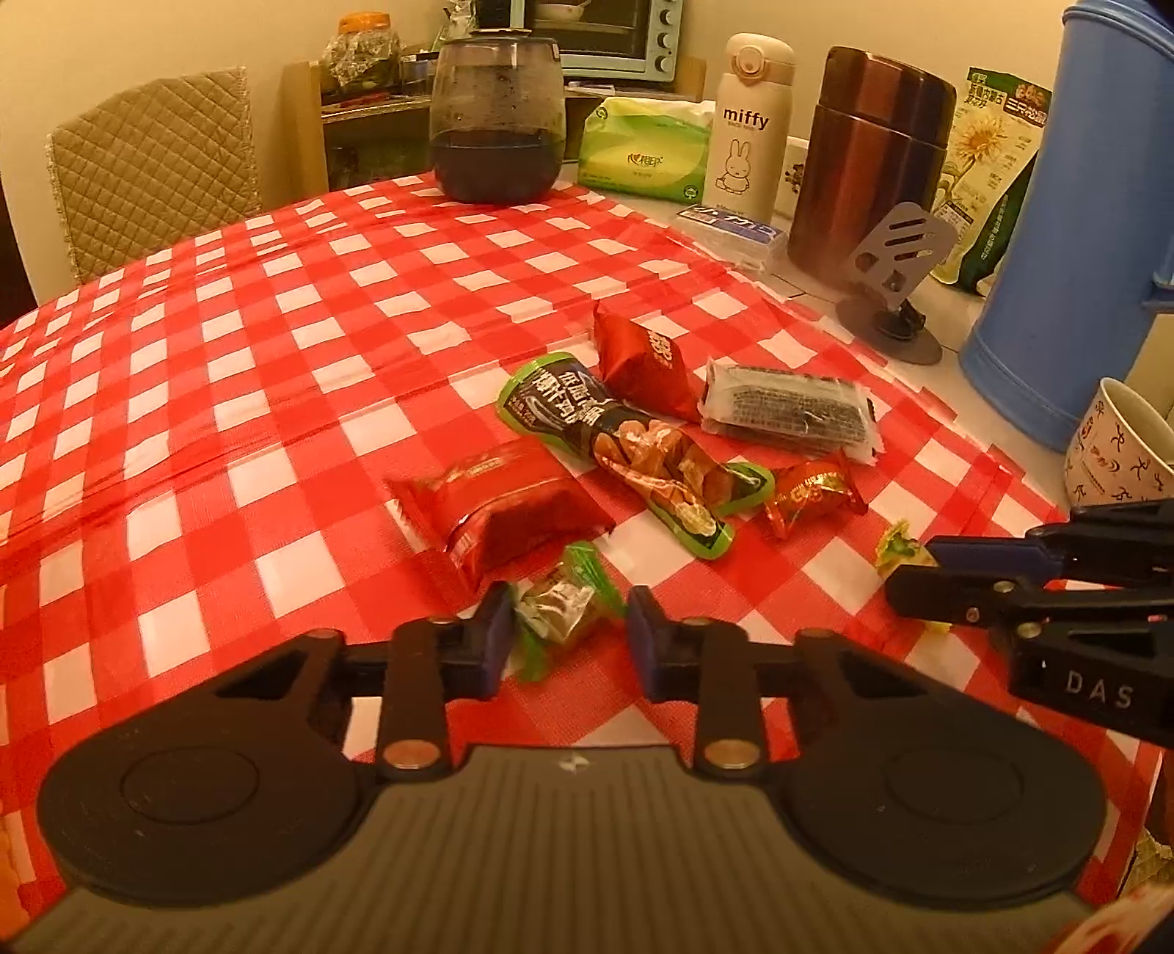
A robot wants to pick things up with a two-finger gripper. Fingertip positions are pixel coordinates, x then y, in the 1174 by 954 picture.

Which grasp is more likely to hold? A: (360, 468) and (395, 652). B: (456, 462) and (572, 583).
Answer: B

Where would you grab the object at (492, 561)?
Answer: [[387, 569], [580, 475]]

